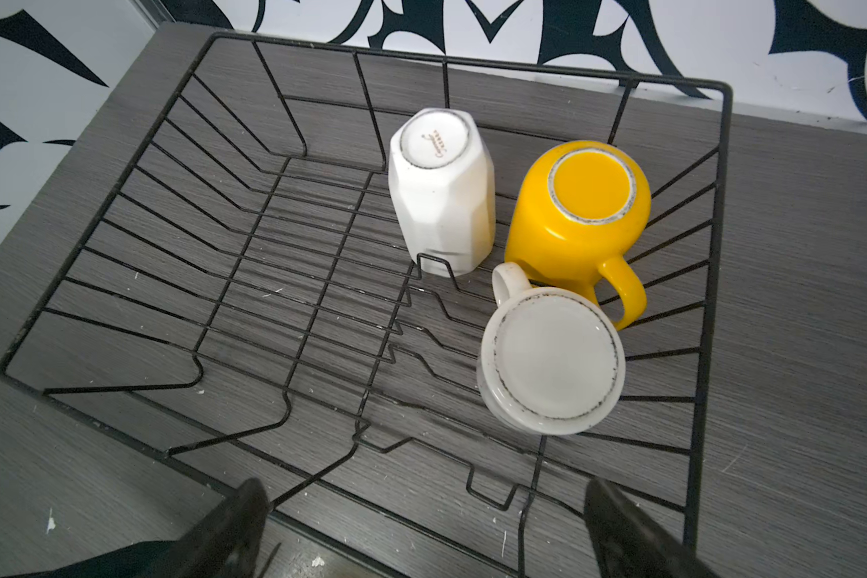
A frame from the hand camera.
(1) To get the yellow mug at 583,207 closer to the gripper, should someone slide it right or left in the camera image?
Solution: Left.
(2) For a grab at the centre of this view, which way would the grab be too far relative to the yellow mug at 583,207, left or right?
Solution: Left.
